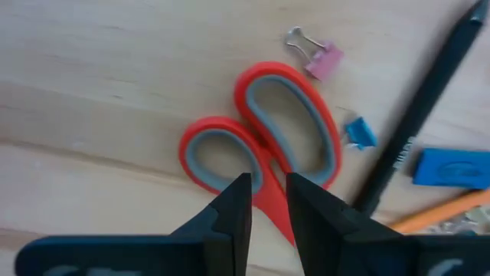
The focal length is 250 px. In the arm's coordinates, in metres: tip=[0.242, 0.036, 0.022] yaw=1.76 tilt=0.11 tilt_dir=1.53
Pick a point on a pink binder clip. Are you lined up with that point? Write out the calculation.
Pink binder clip: at (317, 53)
Going straight down, the gripper lands at: (263, 164)
Offset right in the image ≈ 0.025 m
Offset up in the image ≈ 0.053 m
Image right, in the arm's axes = (cos(yaw), sin(yaw)) = (cos(1.76), sin(1.76)) = (-0.188, 0.982)
Image up, in the arm's axes = (-sin(yaw), cos(yaw)) = (-0.982, -0.188)
Move = offset right * image right + offset up * image up = 0.025 * (-0.188, 0.982) + 0.053 * (-0.982, -0.188) = (-0.057, 0.015) m
Target = tip + move = (0.242, 0.036) + (-0.057, 0.015) = (0.185, 0.051) m
Length of the move = sqrt((-0.057)^2 + 0.015^2) = 0.059 m
Lined up (within 0.02 m)? 0.059 >= 0.02, so no
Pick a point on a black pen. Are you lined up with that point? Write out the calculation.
Black pen: at (416, 131)
Going straight down, the gripper lands at: (263, 164)
Offset right in the image ≈ 0.078 m
Offset up in the image ≈ 0.016 m
Image right, in the arm's axes = (cos(yaw), sin(yaw)) = (cos(1.76), sin(1.76)) = (-0.188, 0.982)
Image up, in the arm's axes = (-sin(yaw), cos(yaw)) = (-0.982, -0.188)
Move = offset right * image right + offset up * image up = 0.078 * (-0.188, 0.982) + 0.016 * (-0.982, -0.188) = (-0.030, 0.074) m
Target = tip + move = (0.242, 0.036) + (-0.030, 0.074) = (0.212, 0.110) m
Length of the move = sqrt((-0.030)^2 + 0.074^2) = 0.080 m
Lined up (within 0.02 m)? 0.080 >= 0.02, so no
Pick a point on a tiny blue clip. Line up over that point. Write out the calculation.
Tiny blue clip: at (360, 134)
Going straight down, the gripper lands at: (263, 164)
Offset right in the image ≈ 0.051 m
Offset up in the image ≈ 0.014 m
Image right, in the arm's axes = (cos(yaw), sin(yaw)) = (cos(1.76), sin(1.76)) = (-0.188, 0.982)
Image up, in the arm's axes = (-sin(yaw), cos(yaw)) = (-0.982, -0.188)
Move = offset right * image right + offset up * image up = 0.051 * (-0.188, 0.982) + 0.014 * (-0.982, -0.188) = (-0.023, 0.047) m
Target = tip + move = (0.242, 0.036) + (-0.023, 0.047) = (0.219, 0.083) m
Length of the move = sqrt((-0.023)^2 + 0.047^2) = 0.052 m
Lined up already (within 0.02 m)? 0.052 >= 0.02, so no
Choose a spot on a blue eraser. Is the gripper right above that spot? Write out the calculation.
Blue eraser: at (452, 166)
Going straight down, the gripper lands at: (263, 164)
Offset right in the image ≈ 0.104 m
Offset up in the image ≈ -0.006 m
Image right, in the arm's axes = (cos(yaw), sin(yaw)) = (cos(1.76), sin(1.76)) = (-0.188, 0.982)
Image up, in the arm's axes = (-sin(yaw), cos(yaw)) = (-0.982, -0.188)
Move = offset right * image right + offset up * image up = 0.104 * (-0.188, 0.982) + (-0.006) * (-0.982, -0.188) = (-0.014, 0.103) m
Target = tip + move = (0.242, 0.036) + (-0.014, 0.103) = (0.228, 0.139) m
Length of the move = sqrt((-0.014)^2 + 0.103^2) = 0.104 m
Lined up (within 0.02 m)? 0.104 >= 0.02, so no
